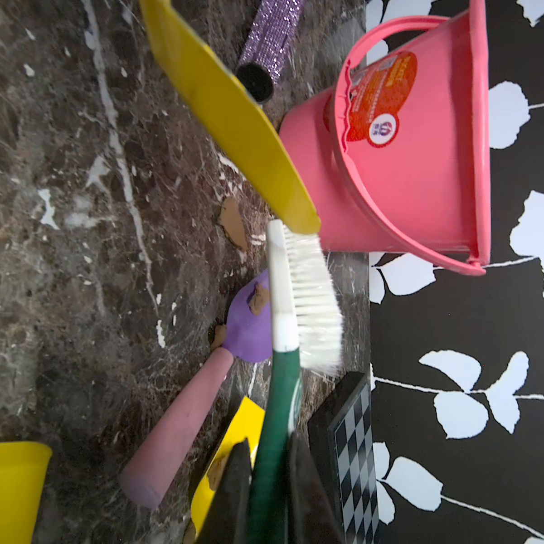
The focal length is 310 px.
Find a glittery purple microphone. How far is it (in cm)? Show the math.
Position in the image: (260, 63)
Edges: (247, 39), (286, 53)
Span in pixels = sqrt((286 - 247)**2 + (53 - 39)**2) = 41 px
Actual span ~ 3.5 cm
Distance = focal length * actual span / span in pixels = 310 * 3.5 / 41 = 26.5 cm
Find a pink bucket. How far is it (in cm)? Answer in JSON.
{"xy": [387, 140], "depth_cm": 23.8}
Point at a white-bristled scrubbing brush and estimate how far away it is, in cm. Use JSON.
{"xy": [305, 312], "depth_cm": 11.9}
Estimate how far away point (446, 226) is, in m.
0.250
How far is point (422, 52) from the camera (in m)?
0.232
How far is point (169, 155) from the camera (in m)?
0.211
